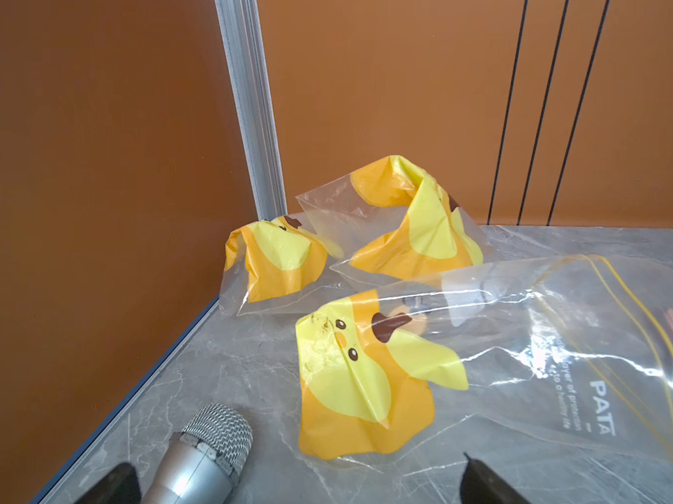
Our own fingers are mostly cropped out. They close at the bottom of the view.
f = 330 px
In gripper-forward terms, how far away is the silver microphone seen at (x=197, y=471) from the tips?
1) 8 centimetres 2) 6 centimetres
2)
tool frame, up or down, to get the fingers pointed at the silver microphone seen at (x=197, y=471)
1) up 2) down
2)
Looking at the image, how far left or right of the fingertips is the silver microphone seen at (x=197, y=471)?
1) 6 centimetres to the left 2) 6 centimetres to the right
1)
